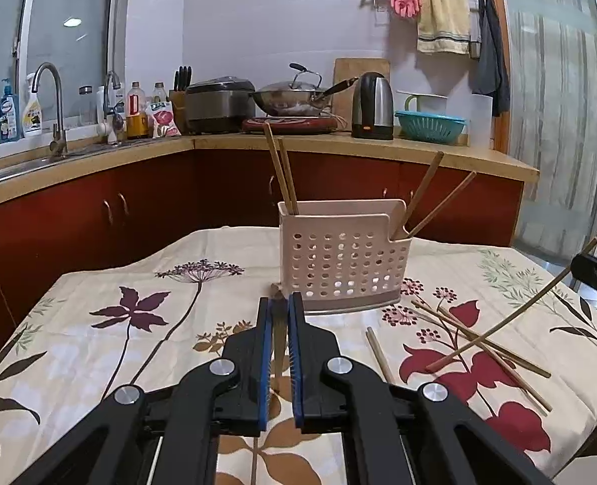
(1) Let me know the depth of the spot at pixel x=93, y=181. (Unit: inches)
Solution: Approximately 26.6 in.
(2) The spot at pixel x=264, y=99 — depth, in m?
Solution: Close to 1.067 m.
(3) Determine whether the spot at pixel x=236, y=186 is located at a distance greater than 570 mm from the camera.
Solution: Yes
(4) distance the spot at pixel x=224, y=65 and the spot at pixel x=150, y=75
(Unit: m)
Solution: It's about 0.414 m.
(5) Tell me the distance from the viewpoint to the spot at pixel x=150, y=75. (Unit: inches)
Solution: 52.8 in.
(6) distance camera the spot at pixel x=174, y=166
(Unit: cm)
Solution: 97.4 cm.
